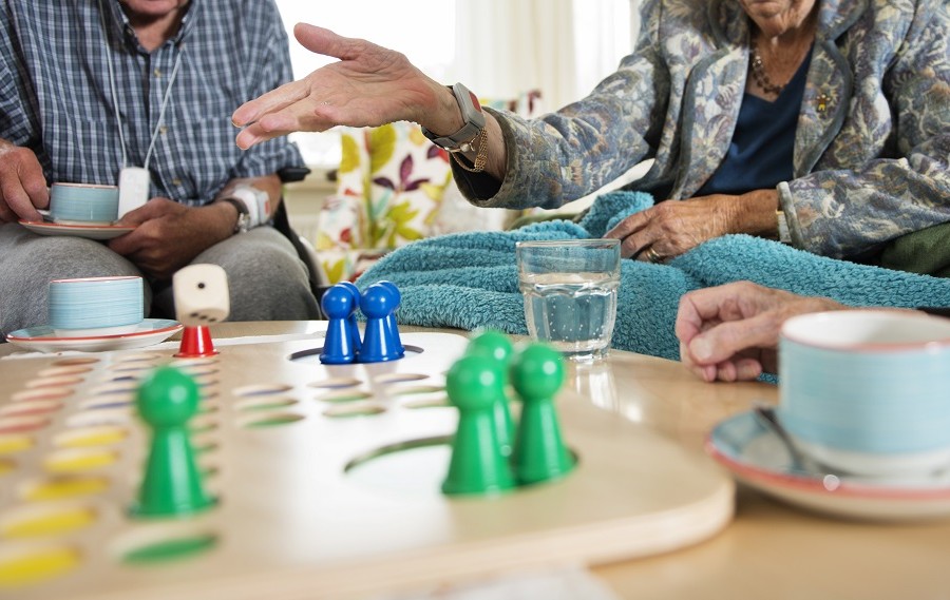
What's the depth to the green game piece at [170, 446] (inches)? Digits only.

24.2

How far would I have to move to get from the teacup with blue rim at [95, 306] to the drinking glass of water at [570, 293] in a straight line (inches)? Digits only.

14.9

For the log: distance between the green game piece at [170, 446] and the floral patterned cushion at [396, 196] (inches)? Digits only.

82.1

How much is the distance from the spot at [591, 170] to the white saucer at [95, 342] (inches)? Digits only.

23.0

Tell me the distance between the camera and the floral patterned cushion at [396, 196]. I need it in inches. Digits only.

105.5

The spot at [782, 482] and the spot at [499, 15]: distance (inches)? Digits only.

108.2

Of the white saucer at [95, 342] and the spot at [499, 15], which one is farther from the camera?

spot at [499, 15]

